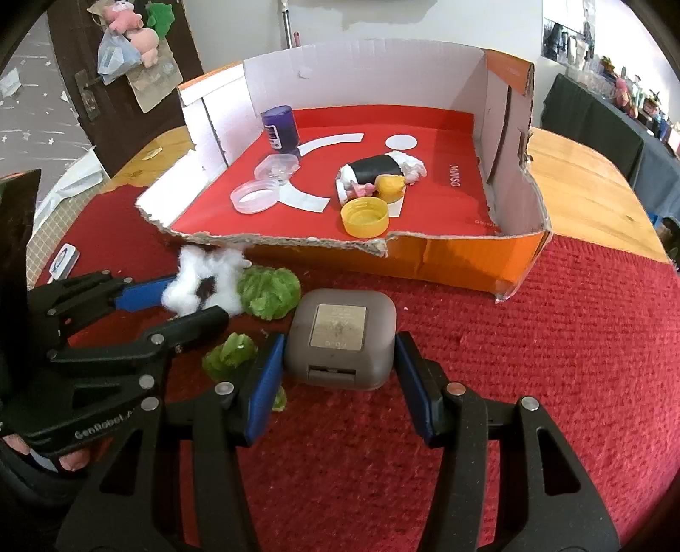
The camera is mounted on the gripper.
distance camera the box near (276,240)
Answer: 11 cm
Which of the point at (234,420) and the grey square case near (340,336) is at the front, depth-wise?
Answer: The point at (234,420)
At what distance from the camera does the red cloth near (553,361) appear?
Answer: 10 cm
